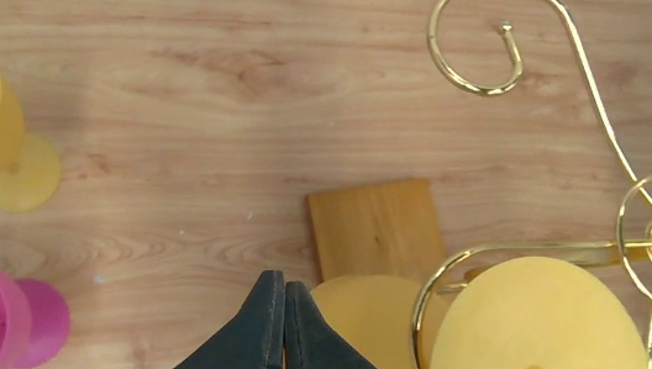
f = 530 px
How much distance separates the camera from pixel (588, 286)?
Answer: 0.168 m
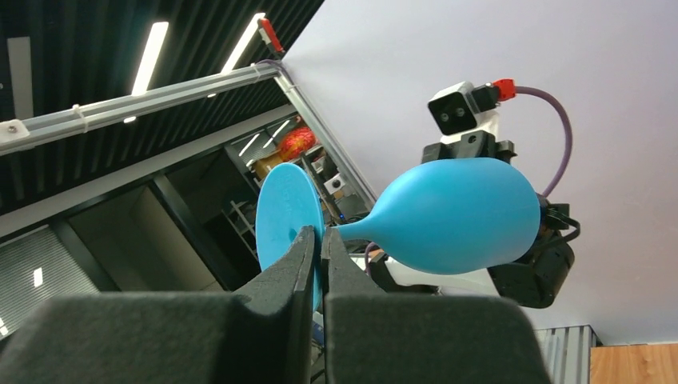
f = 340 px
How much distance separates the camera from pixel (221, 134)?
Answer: 4.789 m
